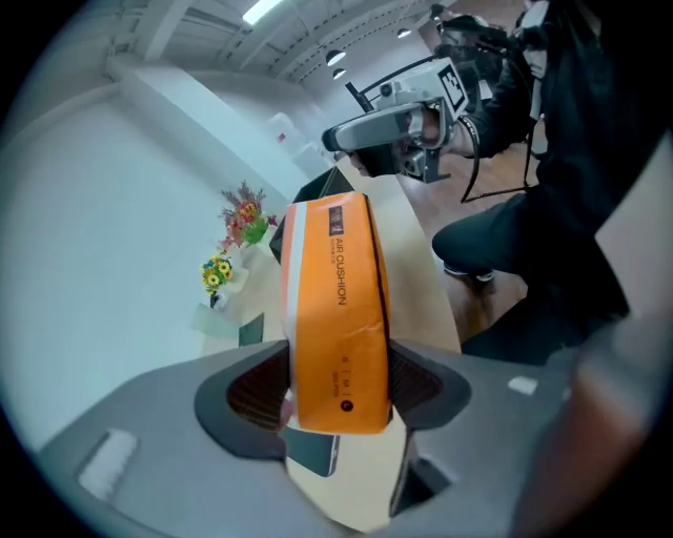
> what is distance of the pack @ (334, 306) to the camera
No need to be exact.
0.08 metres
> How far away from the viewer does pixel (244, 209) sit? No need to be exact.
0.42 metres
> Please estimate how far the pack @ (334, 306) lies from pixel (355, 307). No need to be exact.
0.01 metres
